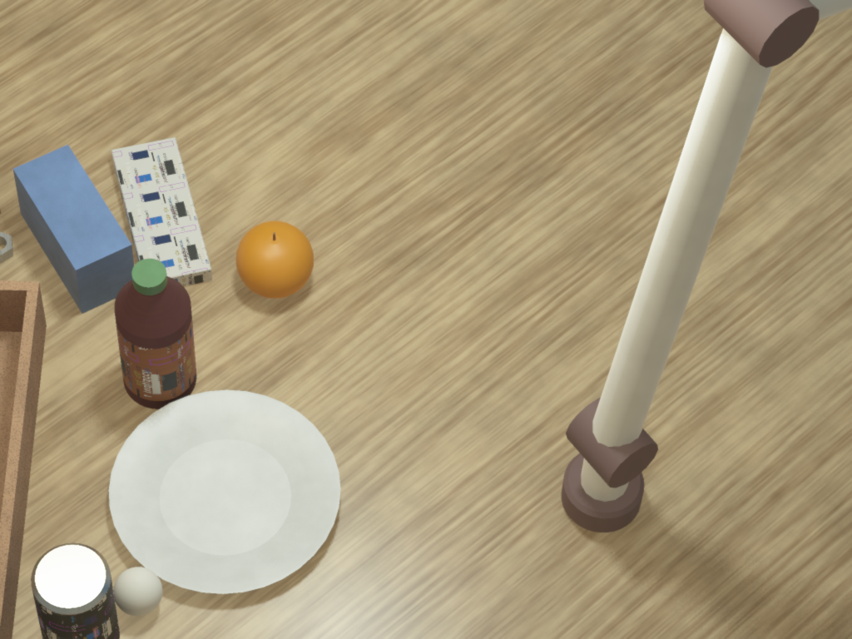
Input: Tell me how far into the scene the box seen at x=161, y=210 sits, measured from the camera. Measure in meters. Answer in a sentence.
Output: The distance from the camera to the box seen at x=161, y=210 is 2.46 m.
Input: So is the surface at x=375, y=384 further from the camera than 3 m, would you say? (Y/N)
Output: N
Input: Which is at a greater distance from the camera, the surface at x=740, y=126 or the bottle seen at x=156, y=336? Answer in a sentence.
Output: Between the surface at x=740, y=126 and the bottle seen at x=156, y=336, the more distant from the lens is the bottle seen at x=156, y=336.
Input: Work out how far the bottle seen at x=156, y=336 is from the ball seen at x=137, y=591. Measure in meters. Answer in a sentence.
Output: The estimated distance from the ball seen at x=137, y=591 to the bottle seen at x=156, y=336 is 0.22 m.
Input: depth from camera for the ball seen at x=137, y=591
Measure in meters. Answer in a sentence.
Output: The ball seen at x=137, y=591 sits 2.23 m from the camera.
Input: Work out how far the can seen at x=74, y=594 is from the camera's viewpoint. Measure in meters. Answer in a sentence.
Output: The z-distance from the camera to the can seen at x=74, y=594 is 2.13 m.
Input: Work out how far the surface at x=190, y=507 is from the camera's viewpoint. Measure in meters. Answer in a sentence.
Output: Relative to the camera, the surface at x=190, y=507 sits at a depth of 2.31 m.
